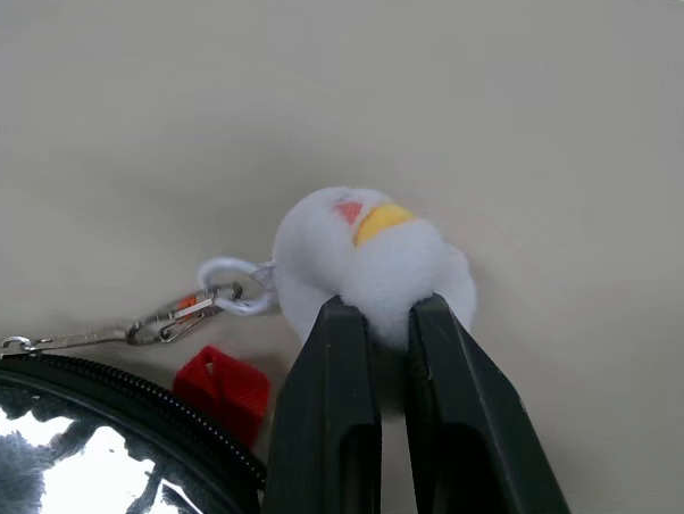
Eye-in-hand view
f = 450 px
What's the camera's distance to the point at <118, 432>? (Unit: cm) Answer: approximately 10.3 centimeters
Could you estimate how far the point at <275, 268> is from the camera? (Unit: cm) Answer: approximately 11.3 centimeters
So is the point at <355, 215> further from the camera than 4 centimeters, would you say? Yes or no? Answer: yes
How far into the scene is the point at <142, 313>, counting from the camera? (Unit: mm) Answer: approximately 130 millimeters
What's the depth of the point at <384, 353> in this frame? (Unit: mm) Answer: approximately 79 millimeters
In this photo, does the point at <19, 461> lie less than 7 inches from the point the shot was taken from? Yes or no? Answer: yes
